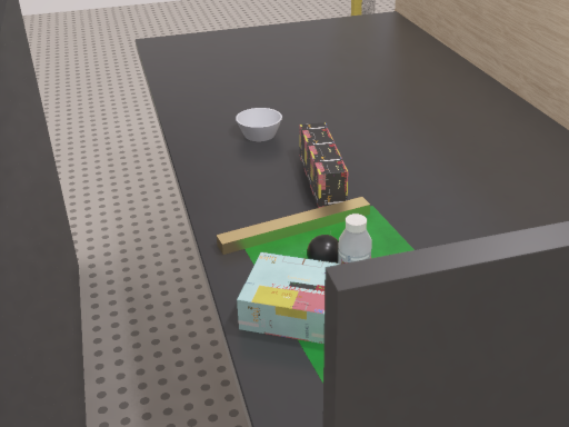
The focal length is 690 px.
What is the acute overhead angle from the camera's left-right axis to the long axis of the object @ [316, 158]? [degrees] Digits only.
81
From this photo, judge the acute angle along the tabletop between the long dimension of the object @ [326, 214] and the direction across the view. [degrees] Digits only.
24
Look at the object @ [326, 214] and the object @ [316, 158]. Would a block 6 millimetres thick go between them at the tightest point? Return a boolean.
true
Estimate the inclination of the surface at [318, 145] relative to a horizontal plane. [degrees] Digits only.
0
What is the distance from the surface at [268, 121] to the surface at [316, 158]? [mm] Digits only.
301
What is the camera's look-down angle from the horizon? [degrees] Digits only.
33
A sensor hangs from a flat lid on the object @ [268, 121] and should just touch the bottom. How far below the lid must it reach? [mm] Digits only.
39
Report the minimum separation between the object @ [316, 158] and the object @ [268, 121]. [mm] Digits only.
87
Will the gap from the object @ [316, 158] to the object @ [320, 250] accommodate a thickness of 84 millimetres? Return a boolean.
true
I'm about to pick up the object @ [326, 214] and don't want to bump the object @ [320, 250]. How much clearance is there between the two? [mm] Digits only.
74
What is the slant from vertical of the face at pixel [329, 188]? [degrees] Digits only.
0
